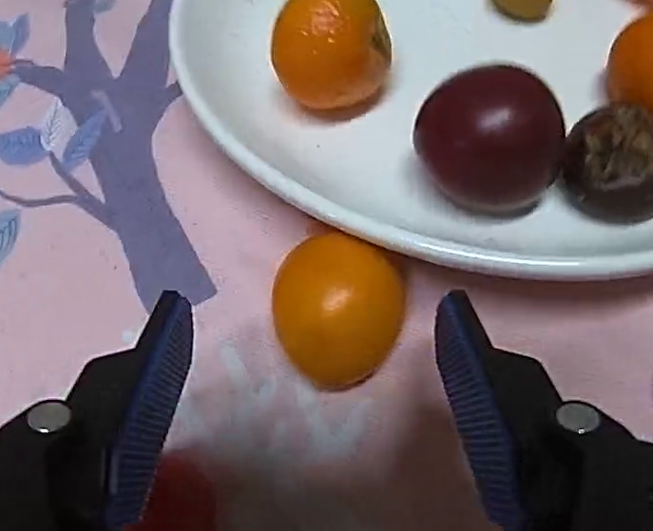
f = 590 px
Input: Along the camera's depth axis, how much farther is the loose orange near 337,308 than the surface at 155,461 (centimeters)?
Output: approx. 4.2 cm
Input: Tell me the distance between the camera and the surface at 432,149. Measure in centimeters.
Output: approx. 14.8 cm
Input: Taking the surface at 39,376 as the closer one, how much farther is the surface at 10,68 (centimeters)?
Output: approx. 7.8 cm
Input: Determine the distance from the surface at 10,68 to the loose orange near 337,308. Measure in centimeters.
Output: approx. 21.4 cm
